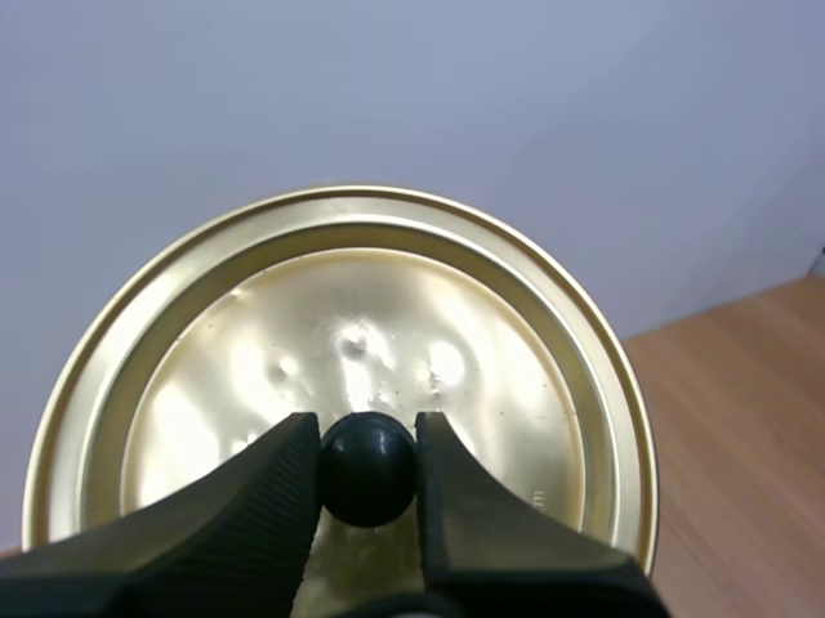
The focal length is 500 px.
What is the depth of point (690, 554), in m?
0.409
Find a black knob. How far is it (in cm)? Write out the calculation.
Position in the image: (368, 449)
Edge pixels: (367, 412), (367, 527)
Size in pixels = 527 - 412 = 115 px
True size ≈ 2.8 cm
Distance from the camera = focal length × true size / size in pixels = 500 × 2.8 / 115 = 12.2 cm
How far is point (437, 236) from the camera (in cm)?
15.8
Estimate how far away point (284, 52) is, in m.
0.256
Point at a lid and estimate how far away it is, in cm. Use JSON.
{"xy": [337, 301], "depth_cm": 15.6}
